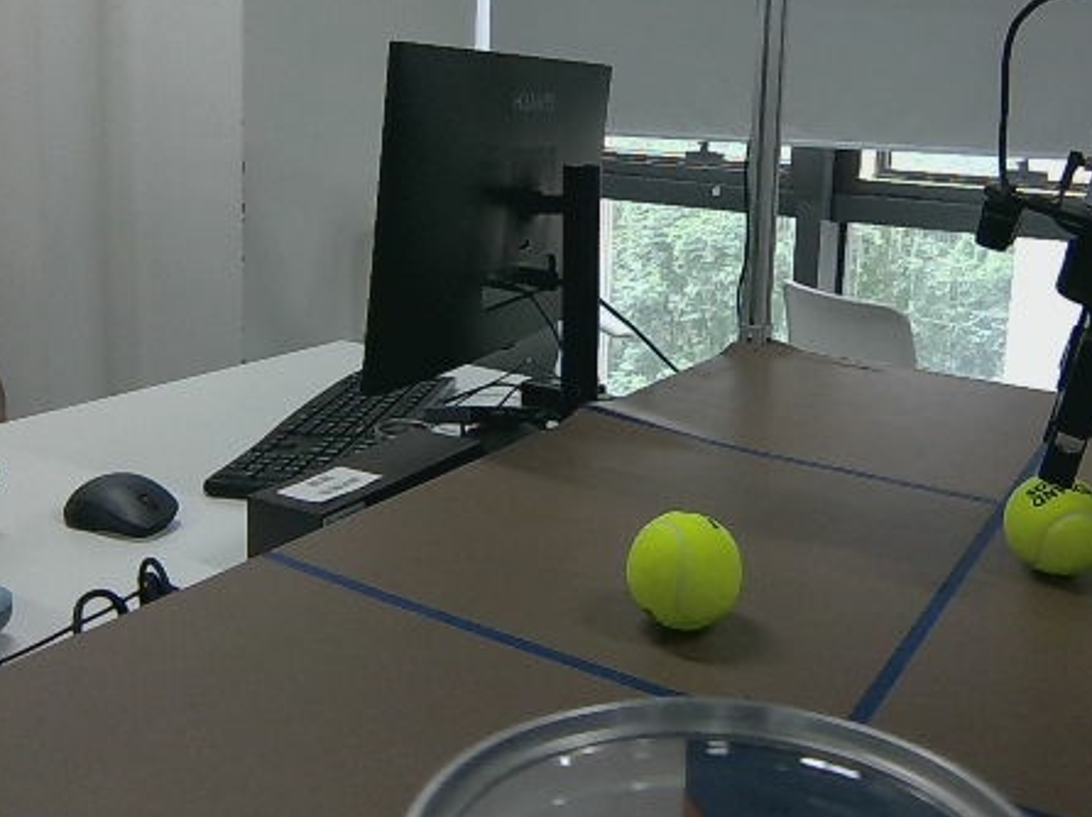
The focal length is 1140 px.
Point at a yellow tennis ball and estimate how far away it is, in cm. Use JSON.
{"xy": [681, 563], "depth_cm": 65.2}
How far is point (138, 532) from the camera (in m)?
1.008
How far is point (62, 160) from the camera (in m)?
2.345
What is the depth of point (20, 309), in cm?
248.3
